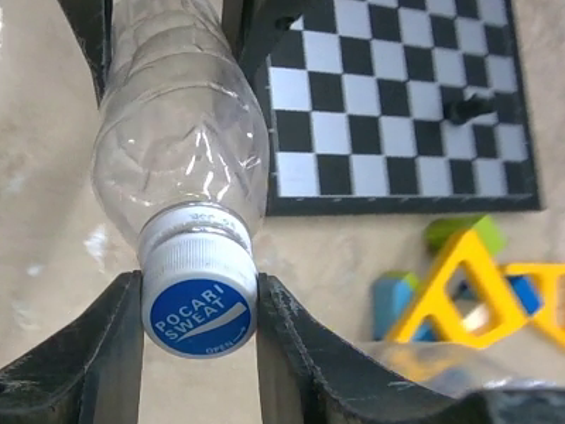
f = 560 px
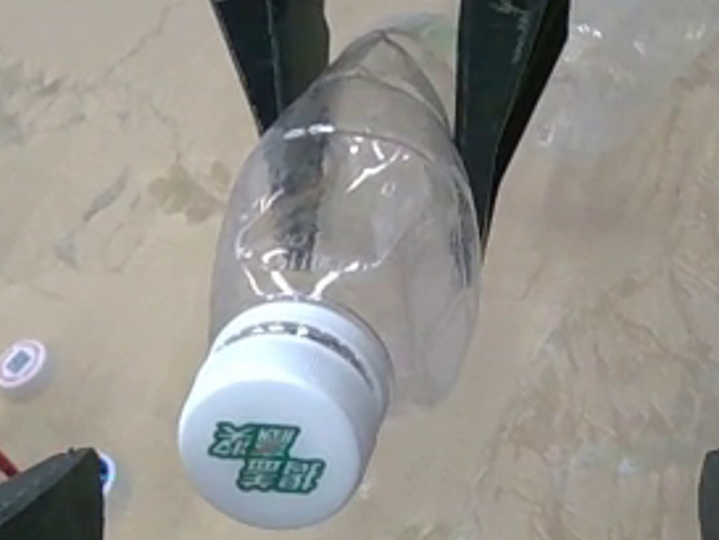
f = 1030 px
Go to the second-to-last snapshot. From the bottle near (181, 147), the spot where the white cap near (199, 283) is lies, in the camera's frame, 0.006m to the right, 0.037m down and 0.035m back.
